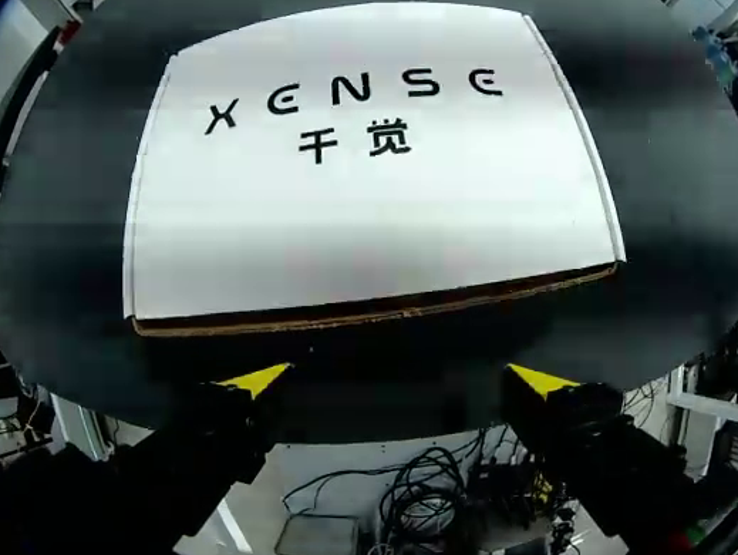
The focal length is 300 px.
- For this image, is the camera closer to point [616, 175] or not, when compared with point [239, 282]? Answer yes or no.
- no
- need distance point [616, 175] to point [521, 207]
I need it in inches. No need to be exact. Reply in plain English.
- They're about 4 inches apart.
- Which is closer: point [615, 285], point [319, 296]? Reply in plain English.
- Closer: point [319, 296]
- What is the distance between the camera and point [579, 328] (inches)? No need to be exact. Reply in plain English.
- Approximately 5 inches.
